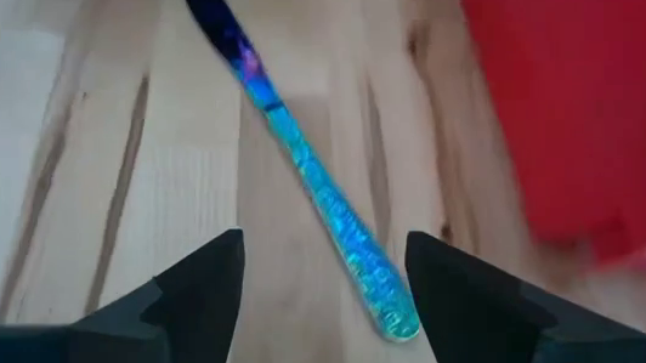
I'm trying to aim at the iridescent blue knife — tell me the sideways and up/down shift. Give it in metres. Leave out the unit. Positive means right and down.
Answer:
+0.026, +0.041
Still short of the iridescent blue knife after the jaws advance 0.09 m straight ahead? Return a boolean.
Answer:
False
